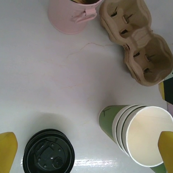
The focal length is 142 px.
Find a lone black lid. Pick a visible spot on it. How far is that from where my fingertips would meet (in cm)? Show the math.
Where the fingertips would meet: pixel (87, 139), depth ≈ 9.4 cm
Lone black lid: pixel (48, 155), depth ≈ 26.5 cm
Forward = object depth − fingertip depth = 26.5 − 9.4 = 17.1 cm
Right of the fingertips ≈ -7.0 cm
Down from the fingertips ≈ 9.5 cm
Total distance = √(forward² + right² + down²) = √(17.1² + (-7.0)² + 9.5²) = 20.8 cm
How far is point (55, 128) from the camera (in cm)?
30.4
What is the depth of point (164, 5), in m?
0.40
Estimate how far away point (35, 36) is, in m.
0.30
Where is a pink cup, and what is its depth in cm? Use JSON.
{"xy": [72, 16], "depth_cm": 24.5}
